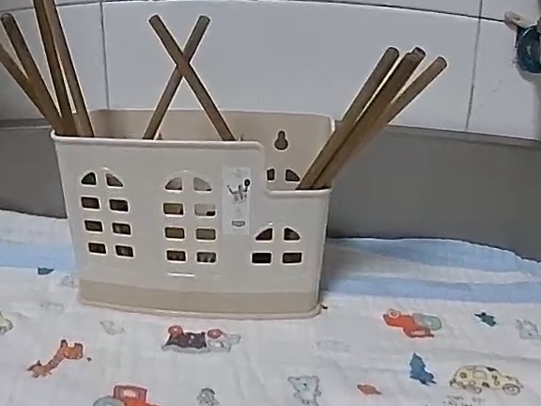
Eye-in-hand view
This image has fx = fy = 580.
Robot gripper fingers open to 30 centimeters: is the cream plastic utensil holder @ [184, 224] narrow enough to fit between them?
[a] Yes
[b] No
a
Select right or left: which way should the cream plastic utensil holder @ [184, 224] move to be centred horizontally in this photo?
[a] right
[b] left
a
